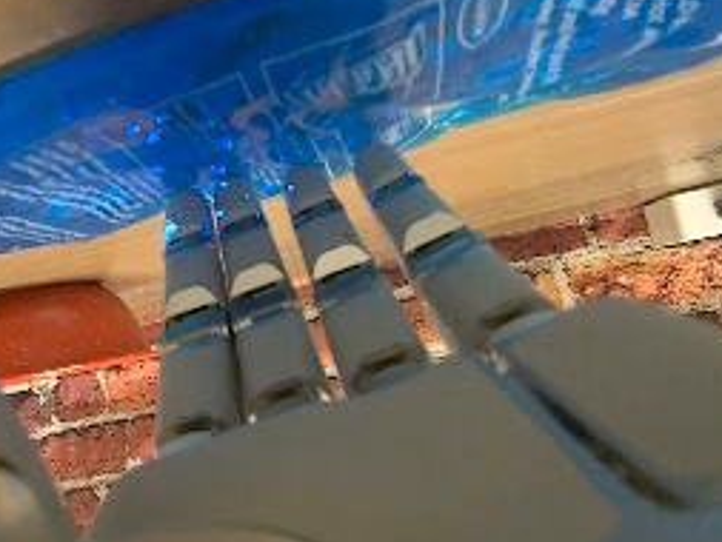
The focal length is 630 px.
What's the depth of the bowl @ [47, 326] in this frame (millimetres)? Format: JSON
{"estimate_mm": 361}
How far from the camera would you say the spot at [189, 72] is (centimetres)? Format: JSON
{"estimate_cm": 12.1}
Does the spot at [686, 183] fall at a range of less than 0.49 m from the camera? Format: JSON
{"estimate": false}
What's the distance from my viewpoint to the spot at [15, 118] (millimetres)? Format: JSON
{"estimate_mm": 119}
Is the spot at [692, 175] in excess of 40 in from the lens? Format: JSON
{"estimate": false}
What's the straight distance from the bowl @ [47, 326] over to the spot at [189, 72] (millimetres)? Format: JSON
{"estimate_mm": 297}
